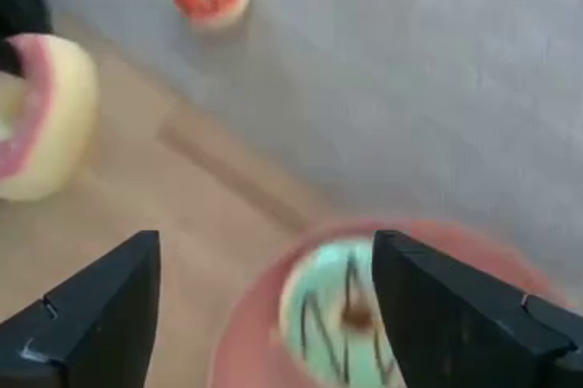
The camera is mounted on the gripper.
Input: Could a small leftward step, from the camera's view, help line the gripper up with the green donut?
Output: No
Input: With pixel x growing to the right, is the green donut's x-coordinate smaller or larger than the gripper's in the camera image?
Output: Larger
